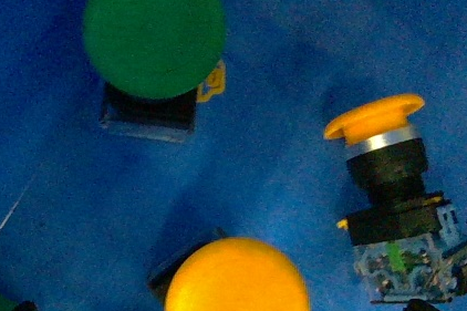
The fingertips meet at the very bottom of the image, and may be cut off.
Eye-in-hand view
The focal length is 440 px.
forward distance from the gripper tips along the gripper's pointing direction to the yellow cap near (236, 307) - 8 millimetres
